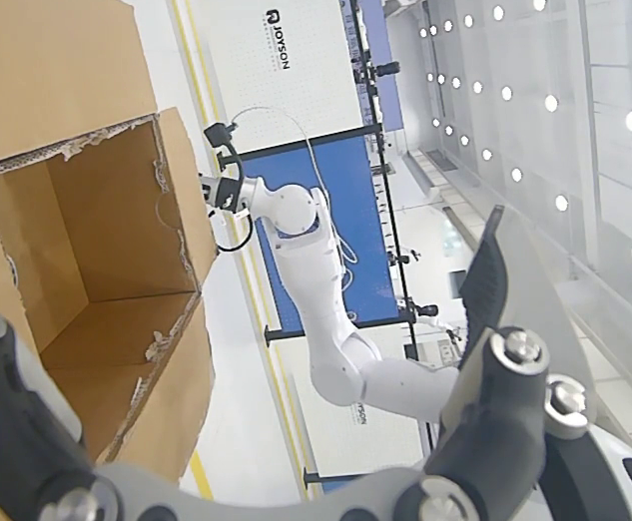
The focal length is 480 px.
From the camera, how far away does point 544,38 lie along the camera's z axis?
6.028 meters

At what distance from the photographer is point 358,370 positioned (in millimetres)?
841

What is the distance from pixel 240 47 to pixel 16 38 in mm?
2974

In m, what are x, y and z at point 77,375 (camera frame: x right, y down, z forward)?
(-0.231, 0.113, 0.457)

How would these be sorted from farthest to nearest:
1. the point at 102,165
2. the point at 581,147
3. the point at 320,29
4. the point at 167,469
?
the point at 581,147 > the point at 320,29 > the point at 102,165 > the point at 167,469

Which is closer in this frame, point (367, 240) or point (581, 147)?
point (367, 240)

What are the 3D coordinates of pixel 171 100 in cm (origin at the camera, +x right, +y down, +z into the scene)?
(-82.5, -91.1, 258.8)

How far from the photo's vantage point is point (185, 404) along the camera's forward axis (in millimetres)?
513

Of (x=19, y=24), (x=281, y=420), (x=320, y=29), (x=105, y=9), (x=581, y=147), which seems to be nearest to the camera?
(x=19, y=24)

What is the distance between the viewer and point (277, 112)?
10.235ft

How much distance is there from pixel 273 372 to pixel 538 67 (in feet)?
17.282

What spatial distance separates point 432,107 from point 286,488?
6053 mm

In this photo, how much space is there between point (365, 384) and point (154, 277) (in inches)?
16.61

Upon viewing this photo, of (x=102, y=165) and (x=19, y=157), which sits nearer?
(x=19, y=157)

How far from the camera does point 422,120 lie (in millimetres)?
7760

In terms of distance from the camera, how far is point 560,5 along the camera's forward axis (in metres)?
5.611

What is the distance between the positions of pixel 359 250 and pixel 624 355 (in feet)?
13.813

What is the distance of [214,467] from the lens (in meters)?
2.671

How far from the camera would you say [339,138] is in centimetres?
318.4

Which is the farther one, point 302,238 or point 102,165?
point 302,238

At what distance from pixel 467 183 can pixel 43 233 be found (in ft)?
25.860

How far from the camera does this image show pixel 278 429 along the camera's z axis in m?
3.889

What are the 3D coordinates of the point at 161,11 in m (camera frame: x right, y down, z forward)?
(-0.915, -1.478, 2.604)
